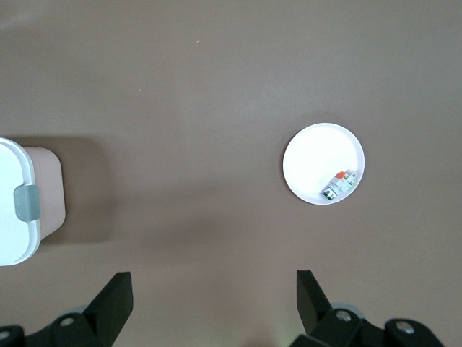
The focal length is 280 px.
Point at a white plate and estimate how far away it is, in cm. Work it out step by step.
Location: (325, 150)
Opposite edges: (283, 163), (364, 163)
Size in the image = 364 − 283 = 81 px
Actual size ≈ 18.3 cm
Depth = focal length × actual size ÷ size in the image = 280 × 18.3 ÷ 81 = 63.3 cm
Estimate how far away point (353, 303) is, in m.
0.687
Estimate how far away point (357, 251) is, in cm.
67.0
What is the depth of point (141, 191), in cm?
65.5
